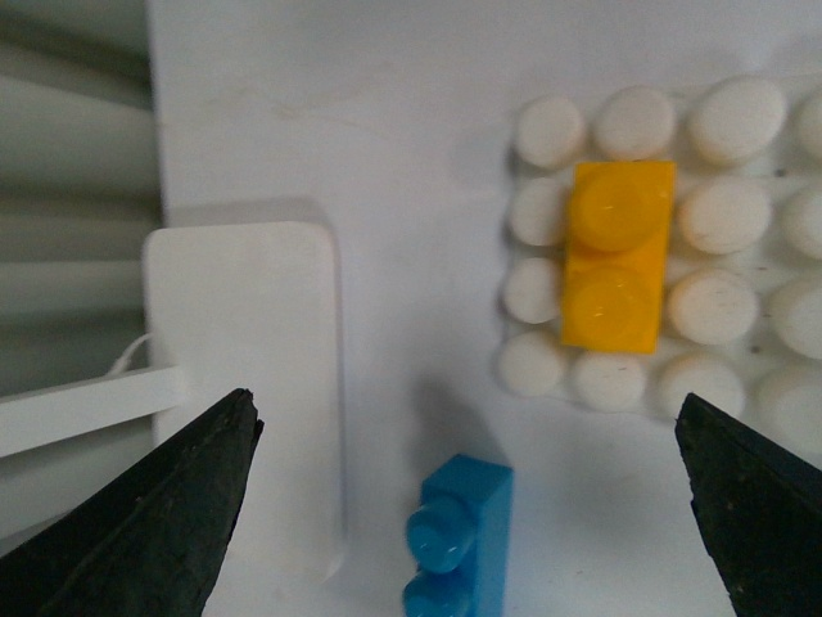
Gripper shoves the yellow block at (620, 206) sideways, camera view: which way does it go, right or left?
right
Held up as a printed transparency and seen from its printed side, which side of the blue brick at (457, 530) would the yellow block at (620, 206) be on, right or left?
right
